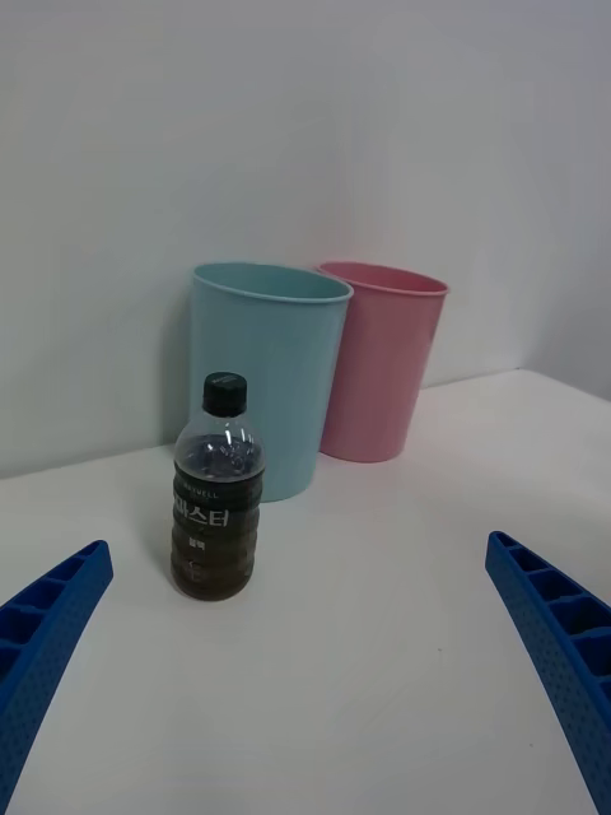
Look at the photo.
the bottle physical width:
7 centimeters.
